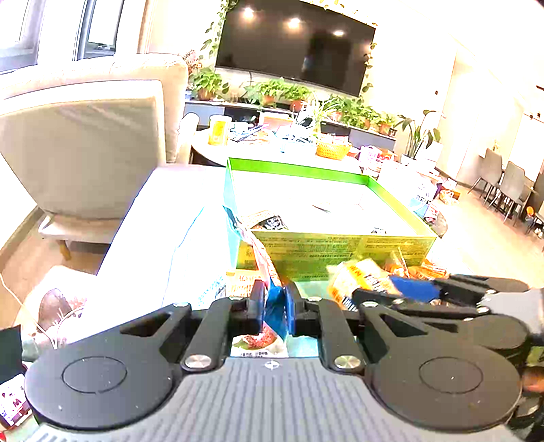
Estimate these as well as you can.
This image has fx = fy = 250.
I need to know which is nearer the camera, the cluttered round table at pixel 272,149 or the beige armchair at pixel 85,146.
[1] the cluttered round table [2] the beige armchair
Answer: [2] the beige armchair
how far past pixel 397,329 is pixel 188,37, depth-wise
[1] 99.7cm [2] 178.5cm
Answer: [2] 178.5cm
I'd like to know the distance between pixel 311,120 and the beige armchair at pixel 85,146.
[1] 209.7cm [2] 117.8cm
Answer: [2] 117.8cm
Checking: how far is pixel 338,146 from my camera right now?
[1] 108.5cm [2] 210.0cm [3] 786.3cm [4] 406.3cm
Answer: [1] 108.5cm
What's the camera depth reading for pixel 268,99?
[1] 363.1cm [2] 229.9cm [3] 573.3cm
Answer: [2] 229.9cm
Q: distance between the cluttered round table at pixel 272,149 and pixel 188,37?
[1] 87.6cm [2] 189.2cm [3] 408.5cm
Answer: [2] 189.2cm
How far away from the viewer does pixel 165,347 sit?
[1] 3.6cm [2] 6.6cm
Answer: [2] 6.6cm
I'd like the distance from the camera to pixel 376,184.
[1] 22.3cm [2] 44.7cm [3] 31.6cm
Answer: [2] 44.7cm
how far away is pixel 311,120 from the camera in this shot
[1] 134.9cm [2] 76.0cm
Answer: [1] 134.9cm
